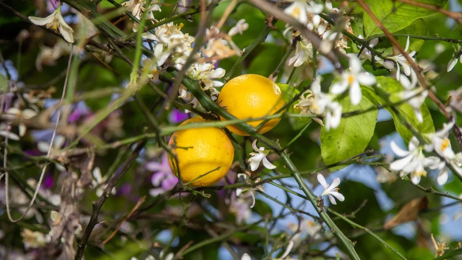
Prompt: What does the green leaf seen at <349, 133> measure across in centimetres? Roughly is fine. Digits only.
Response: 4

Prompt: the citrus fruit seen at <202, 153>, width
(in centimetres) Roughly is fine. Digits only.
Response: 6

